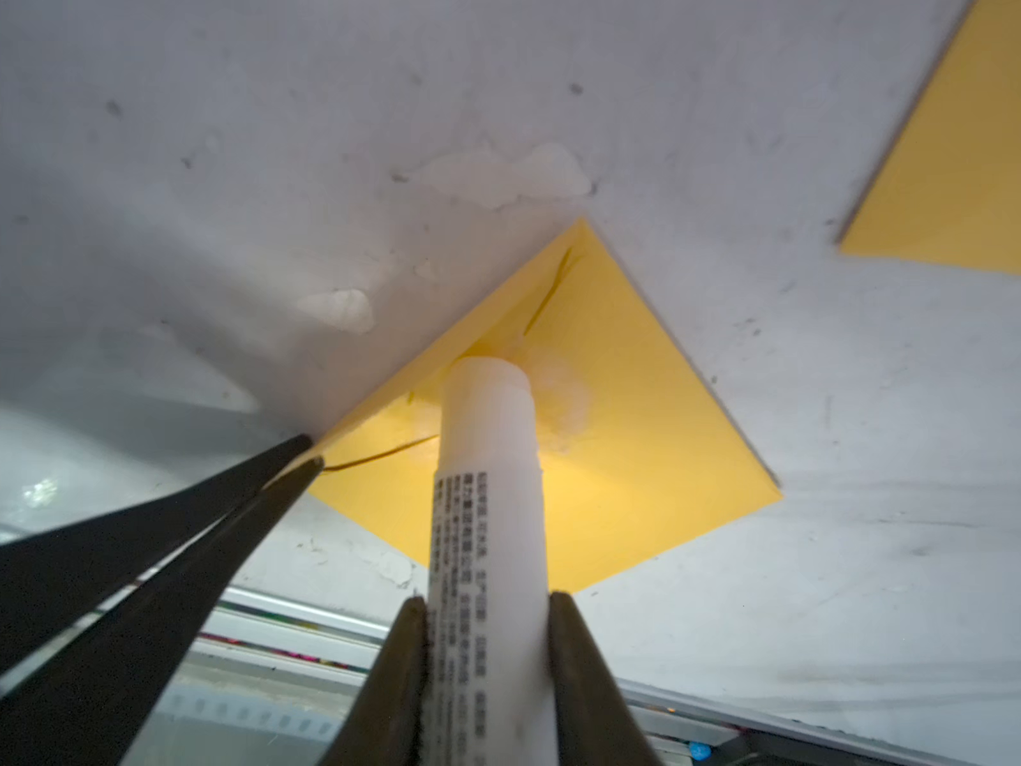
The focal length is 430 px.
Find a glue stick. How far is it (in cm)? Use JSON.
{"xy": [489, 698], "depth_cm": 7.0}
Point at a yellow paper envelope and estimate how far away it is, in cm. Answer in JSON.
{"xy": [651, 466], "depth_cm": 12.8}
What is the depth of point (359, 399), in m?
0.116
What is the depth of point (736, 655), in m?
0.196
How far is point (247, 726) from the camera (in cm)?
23.7
